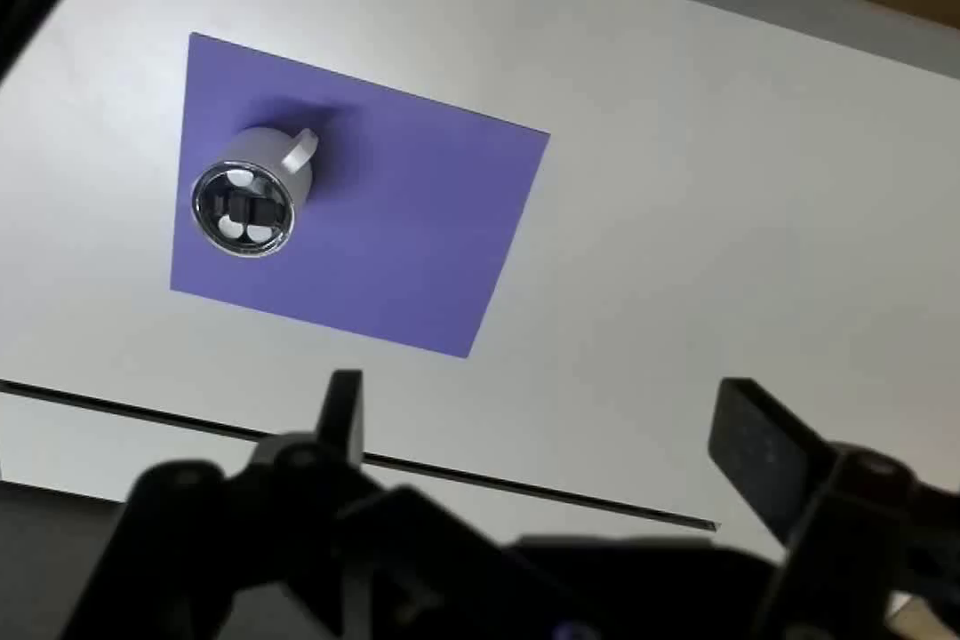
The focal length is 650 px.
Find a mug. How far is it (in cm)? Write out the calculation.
Position in the image: (252, 188)
Opposite edges: (225, 250), (277, 129)
Size in the image = sqrt((277 - 225)**2 + (250 - 129)**2) = 132 px
Real size ~ 11.8 cm
Depth = focal length * real size / size in the image = 650 * 11.8 / 132 = 58.1 cm
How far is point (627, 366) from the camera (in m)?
0.743
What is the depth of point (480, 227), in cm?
65.0
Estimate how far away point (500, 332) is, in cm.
71.9
